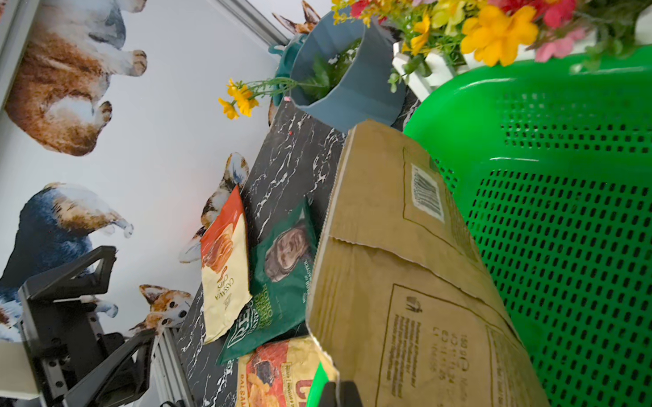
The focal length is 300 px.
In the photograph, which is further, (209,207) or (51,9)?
(209,207)

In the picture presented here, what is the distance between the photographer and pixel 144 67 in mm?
620

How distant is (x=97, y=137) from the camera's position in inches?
23.89

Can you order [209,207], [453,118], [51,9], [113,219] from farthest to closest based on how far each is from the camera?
1. [209,207]
2. [113,219]
3. [51,9]
4. [453,118]

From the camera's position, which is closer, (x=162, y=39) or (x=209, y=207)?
(x=162, y=39)

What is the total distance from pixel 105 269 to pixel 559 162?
1.546 ft

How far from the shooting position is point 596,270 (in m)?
0.233

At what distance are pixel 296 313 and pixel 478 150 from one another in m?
0.315

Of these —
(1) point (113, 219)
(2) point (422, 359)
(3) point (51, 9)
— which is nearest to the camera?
(2) point (422, 359)

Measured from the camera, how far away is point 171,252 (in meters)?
0.755

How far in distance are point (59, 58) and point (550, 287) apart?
2.538ft

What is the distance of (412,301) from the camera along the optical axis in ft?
0.423

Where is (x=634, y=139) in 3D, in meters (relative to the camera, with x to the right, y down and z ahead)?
(0.239, -0.046, 0.223)

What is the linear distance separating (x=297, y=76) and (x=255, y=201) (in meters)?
0.300

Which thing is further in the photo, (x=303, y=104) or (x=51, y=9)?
(x=51, y=9)

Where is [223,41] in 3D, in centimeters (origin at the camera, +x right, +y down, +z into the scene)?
(-22.2, -32.8, 69.3)

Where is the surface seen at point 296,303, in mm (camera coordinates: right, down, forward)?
(-43, 141, 441)

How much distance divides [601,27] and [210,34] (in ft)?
2.227

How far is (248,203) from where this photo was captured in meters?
0.687

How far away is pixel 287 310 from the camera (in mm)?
457

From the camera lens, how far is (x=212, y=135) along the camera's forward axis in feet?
2.407

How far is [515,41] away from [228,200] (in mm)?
643

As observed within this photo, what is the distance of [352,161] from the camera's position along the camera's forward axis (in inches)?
6.83
